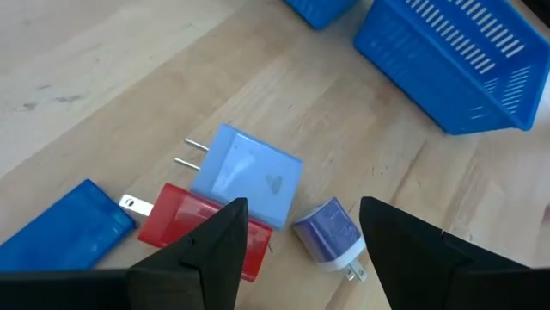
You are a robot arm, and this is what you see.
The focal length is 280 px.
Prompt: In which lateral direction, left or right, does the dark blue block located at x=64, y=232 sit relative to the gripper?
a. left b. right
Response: a

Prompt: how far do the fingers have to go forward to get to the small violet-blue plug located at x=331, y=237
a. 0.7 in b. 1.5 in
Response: b

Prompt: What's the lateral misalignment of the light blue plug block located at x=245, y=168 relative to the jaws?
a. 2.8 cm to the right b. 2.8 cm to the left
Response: b

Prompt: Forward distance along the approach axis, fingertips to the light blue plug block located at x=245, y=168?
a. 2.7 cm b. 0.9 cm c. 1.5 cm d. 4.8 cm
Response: d

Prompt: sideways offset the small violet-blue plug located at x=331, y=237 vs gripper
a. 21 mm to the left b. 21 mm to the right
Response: b

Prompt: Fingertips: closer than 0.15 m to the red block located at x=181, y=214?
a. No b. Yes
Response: b

